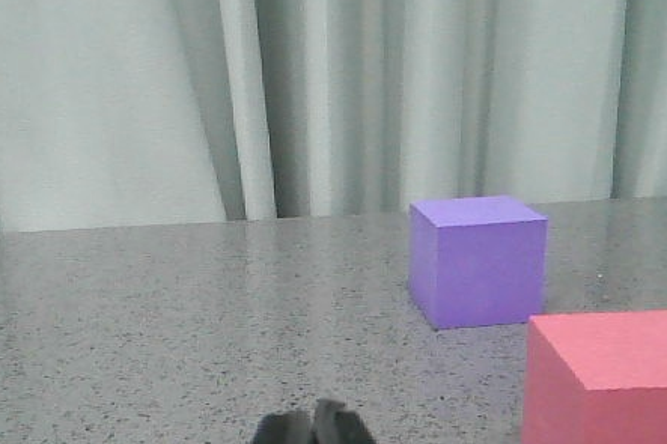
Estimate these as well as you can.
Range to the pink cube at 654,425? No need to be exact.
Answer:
Depth: 22 cm.
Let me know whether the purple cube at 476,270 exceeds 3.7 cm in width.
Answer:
yep
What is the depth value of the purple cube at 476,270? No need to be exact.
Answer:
Around 40 cm.
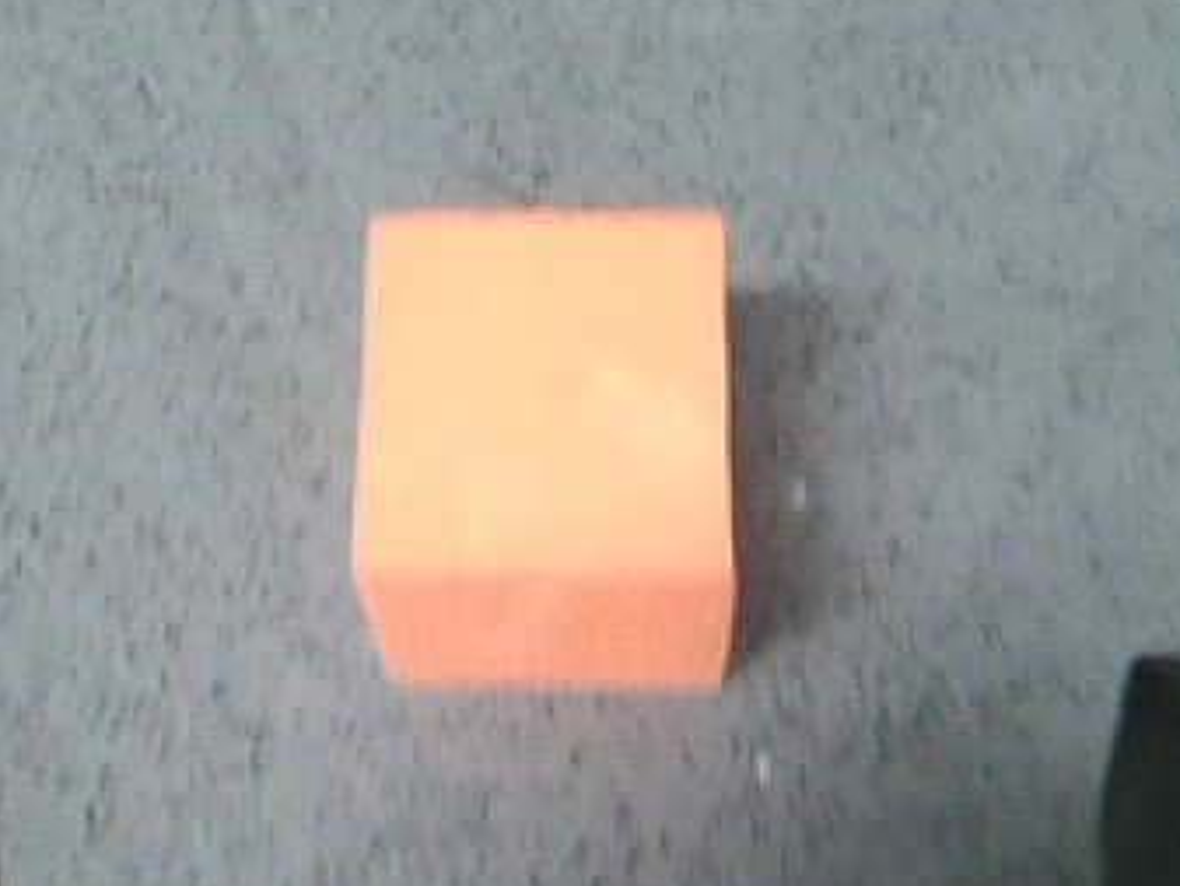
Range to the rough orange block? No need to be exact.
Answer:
Depth: 28 cm.
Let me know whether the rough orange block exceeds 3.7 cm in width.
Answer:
yep
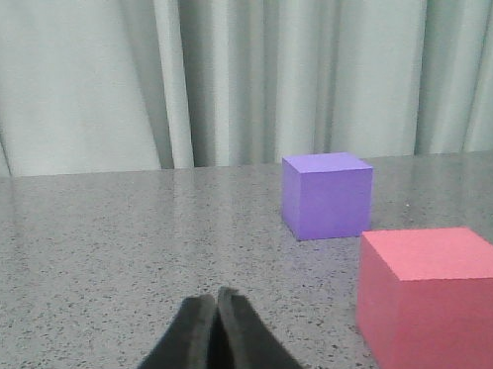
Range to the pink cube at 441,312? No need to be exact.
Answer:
Depth: 22 cm.
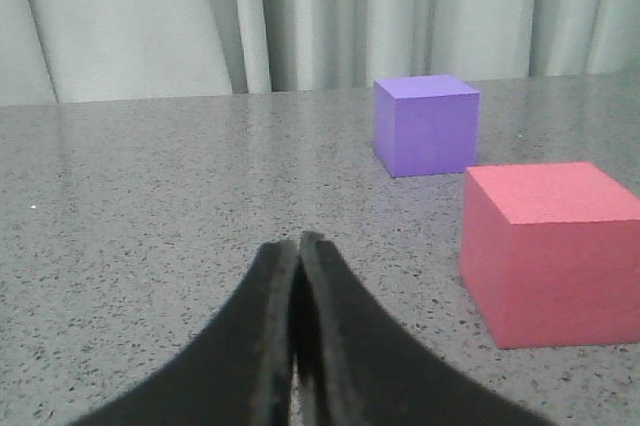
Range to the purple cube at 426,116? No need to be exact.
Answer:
Depth: 40 cm.
